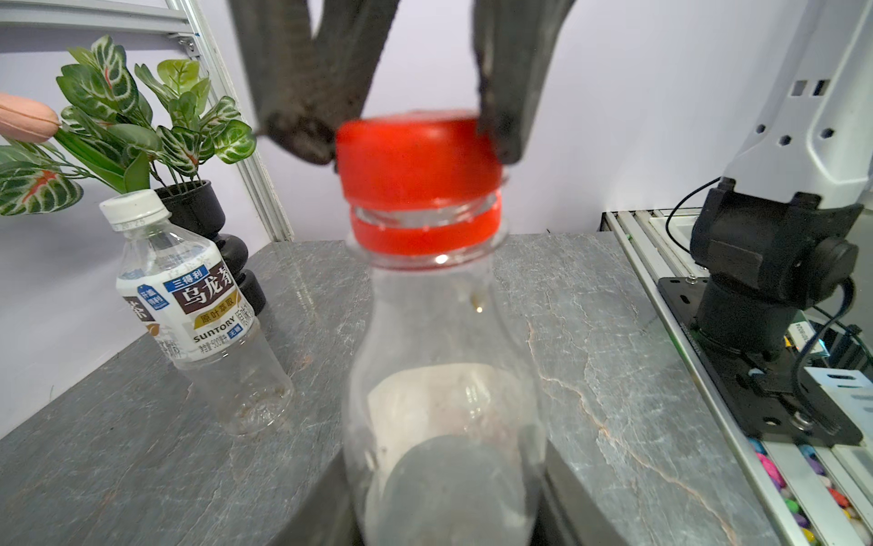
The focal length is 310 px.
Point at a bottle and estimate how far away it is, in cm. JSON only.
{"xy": [177, 287], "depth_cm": 21.0}
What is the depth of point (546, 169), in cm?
56.0
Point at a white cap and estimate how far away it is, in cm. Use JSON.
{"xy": [134, 209], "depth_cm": 19.8}
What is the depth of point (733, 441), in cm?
23.4
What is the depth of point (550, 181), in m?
0.569
